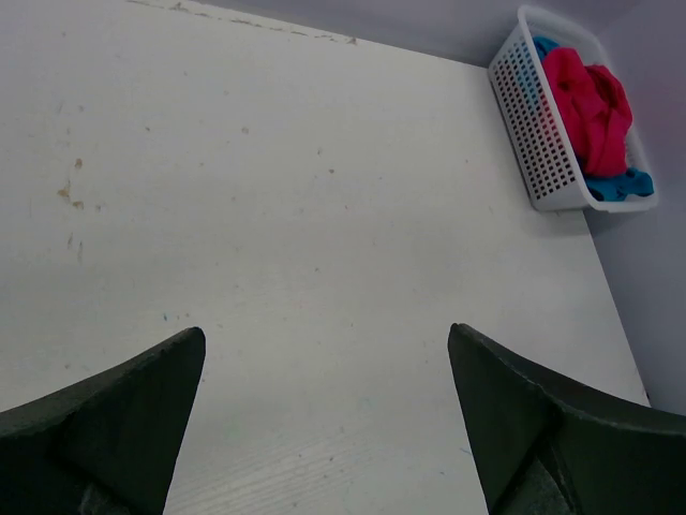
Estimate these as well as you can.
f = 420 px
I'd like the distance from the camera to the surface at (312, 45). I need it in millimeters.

537 millimeters

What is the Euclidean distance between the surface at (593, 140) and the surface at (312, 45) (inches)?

16.8 inches

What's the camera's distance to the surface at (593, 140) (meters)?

0.613 meters

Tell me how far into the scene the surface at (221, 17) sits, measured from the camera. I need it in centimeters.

47.6 centimeters

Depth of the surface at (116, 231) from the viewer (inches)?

14.1 inches

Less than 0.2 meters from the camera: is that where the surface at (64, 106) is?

No

